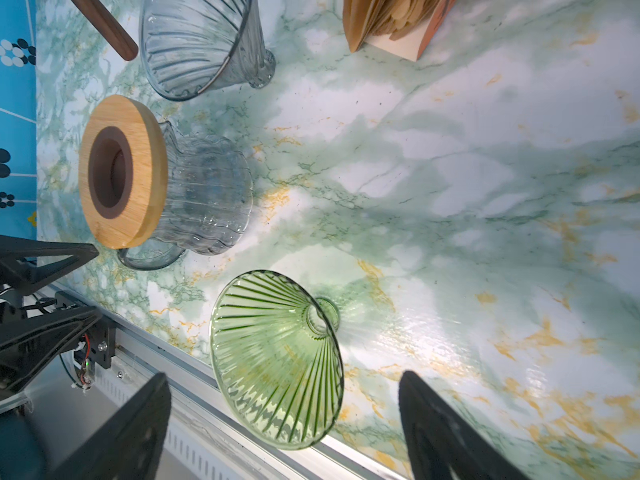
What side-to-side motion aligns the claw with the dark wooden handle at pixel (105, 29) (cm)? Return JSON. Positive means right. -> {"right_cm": -18}
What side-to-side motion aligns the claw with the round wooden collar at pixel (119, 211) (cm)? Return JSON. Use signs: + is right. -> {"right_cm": -11}
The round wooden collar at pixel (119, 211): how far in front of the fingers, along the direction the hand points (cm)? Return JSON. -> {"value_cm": 11}
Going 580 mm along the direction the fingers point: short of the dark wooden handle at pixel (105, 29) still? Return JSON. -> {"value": false}
